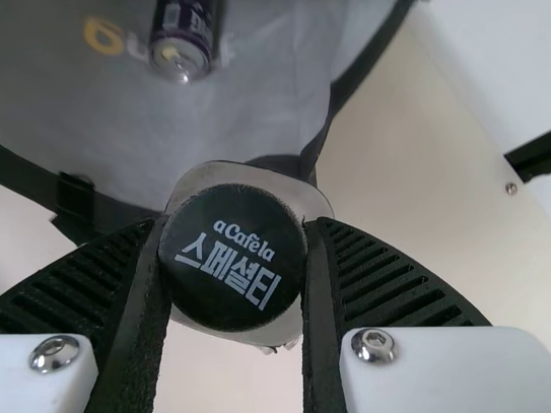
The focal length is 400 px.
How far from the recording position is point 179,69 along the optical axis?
368 millimetres

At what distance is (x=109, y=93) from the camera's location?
329mm

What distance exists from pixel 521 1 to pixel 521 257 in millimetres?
253

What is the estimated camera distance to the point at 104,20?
0.35 meters

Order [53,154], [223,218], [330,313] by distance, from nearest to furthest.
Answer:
[330,313] < [223,218] < [53,154]

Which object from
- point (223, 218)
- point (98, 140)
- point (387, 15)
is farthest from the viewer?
point (98, 140)

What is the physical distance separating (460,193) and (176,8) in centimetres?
34.3

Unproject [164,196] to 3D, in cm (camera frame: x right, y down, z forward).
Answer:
(-8.9, -0.8, 31.9)

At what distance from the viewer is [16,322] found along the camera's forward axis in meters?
0.07

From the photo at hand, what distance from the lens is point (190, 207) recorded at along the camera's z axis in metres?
0.10

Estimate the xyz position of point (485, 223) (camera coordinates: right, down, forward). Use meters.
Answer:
(0.227, 0.019, 0.433)

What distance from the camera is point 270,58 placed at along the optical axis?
37.0 cm

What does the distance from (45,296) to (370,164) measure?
38.3cm

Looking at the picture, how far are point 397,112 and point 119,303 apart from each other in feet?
1.38

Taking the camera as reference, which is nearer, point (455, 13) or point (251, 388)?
point (251, 388)

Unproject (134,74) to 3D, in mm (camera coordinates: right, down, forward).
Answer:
(-127, -119, 352)

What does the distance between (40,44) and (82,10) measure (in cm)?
6.6

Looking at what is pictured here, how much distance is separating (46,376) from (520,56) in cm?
45.3

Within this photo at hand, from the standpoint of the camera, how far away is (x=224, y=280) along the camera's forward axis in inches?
3.86

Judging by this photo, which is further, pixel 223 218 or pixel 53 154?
pixel 53 154

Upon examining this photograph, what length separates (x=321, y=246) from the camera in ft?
0.34

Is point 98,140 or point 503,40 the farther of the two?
point 503,40

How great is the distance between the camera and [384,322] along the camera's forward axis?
7.8cm
